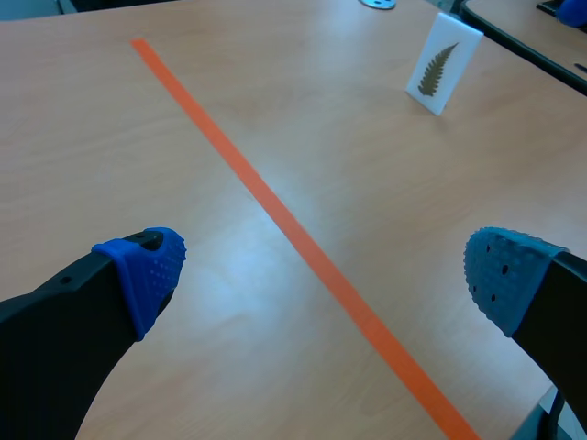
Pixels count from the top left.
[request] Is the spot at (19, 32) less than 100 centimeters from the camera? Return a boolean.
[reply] true
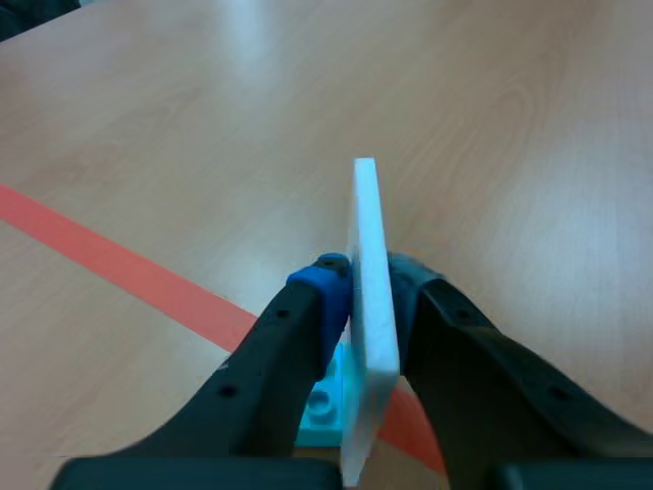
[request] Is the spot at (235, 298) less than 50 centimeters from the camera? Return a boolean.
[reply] true
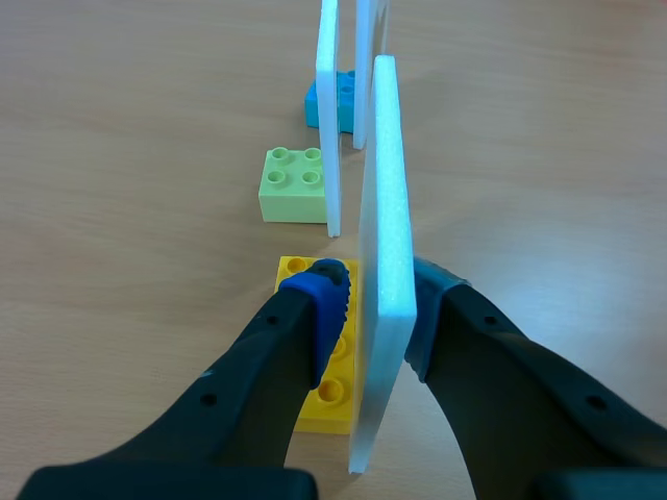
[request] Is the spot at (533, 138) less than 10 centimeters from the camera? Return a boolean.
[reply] false
